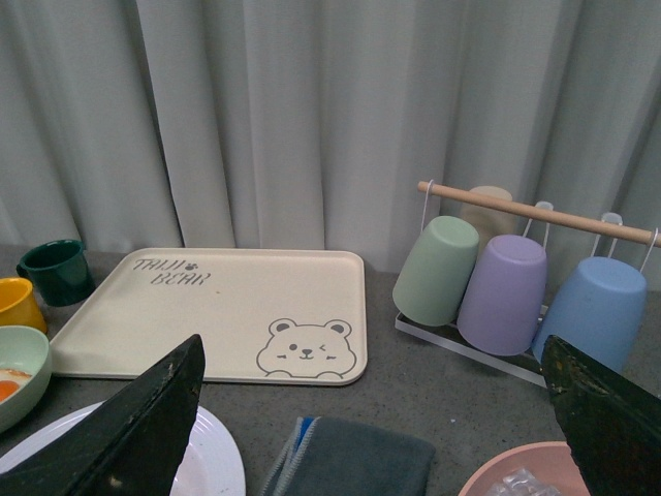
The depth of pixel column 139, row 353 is 49.0 centimetres.
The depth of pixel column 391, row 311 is 55.7 centimetres.
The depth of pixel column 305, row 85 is 51.7 centimetres.
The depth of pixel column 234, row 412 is 41.8 centimetres.
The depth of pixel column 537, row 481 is 28.0 centimetres.
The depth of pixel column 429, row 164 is 56.0 centimetres.
